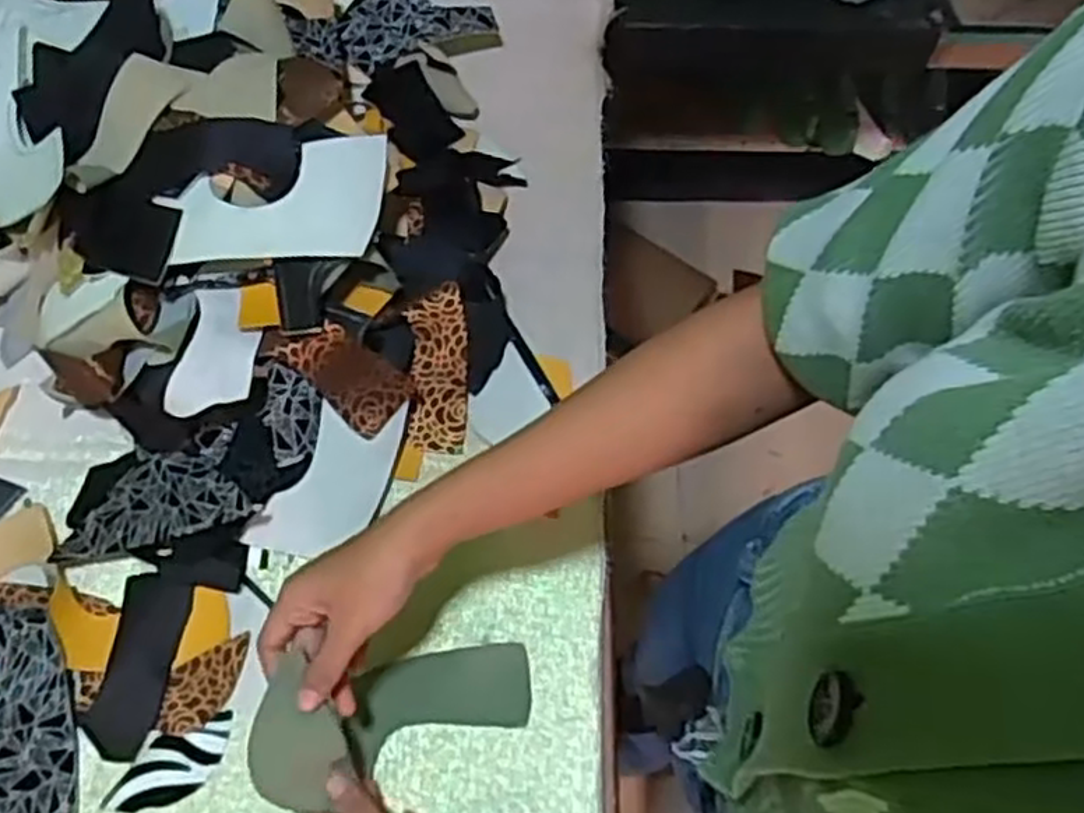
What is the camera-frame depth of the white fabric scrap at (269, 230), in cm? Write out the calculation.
Edges: (158, 200), (384, 189)
Physical span across the line of sight ≈ 15.9 cm
Apparent span = √((384 - 158)² + (200 - 189)²) = 226 px
Focal length ≈ 940 px
Depth = focal length × physical span / apparent span = 940 × 15.9 / 226 = 66.1 cm
